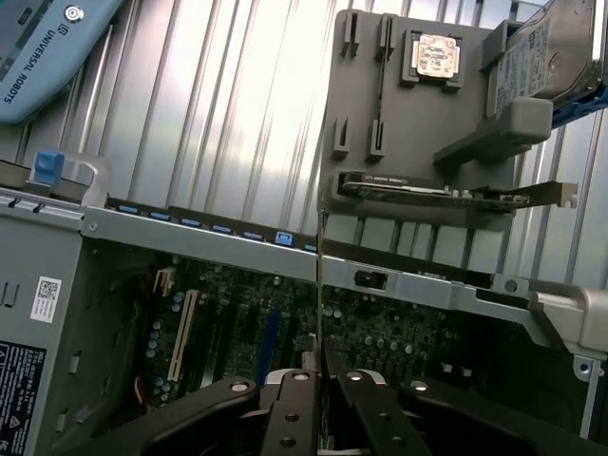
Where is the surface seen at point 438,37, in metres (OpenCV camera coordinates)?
(0.140, -0.202, 0.384)

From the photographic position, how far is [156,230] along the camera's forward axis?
217 millimetres

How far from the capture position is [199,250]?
0.716ft

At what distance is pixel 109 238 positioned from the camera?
0.216 metres

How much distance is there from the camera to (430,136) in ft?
1.289

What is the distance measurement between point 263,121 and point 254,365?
9.81 inches

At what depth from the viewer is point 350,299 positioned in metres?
0.372

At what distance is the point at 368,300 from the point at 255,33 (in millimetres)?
304

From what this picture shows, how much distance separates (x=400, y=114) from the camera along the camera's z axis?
1.286 feet

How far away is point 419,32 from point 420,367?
34.3 centimetres

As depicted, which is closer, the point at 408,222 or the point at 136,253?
the point at 136,253

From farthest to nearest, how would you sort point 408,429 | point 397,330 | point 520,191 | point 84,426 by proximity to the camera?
point 397,330 → point 520,191 → point 84,426 → point 408,429

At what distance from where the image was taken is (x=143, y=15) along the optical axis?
39.0 cm

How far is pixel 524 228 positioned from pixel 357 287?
283 millimetres

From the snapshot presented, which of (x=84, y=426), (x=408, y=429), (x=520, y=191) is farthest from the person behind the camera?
(x=520, y=191)

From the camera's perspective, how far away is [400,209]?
15.45 inches

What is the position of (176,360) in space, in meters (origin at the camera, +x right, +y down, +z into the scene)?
(-0.119, 0.120, 0.349)

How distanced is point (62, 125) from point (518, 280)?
0.433m

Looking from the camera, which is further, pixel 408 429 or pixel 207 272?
pixel 207 272

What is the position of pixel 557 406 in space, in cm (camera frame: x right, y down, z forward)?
(17.9, 12.2, 26.0)

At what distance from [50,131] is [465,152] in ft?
1.334

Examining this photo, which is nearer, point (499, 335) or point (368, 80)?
point (499, 335)

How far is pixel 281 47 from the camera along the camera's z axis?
1.304 feet
